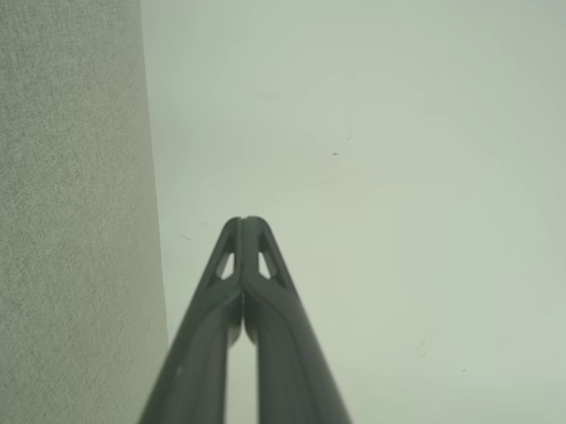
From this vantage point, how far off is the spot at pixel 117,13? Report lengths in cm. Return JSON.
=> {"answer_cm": 24.1}
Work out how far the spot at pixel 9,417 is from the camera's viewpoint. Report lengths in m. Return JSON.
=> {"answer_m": 0.175}
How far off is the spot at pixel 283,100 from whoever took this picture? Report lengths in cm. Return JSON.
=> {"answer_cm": 54.5}
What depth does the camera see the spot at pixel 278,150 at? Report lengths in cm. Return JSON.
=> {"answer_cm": 58.5}
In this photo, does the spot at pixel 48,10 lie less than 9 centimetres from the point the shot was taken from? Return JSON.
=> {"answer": false}
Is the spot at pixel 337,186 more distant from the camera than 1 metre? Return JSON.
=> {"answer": false}
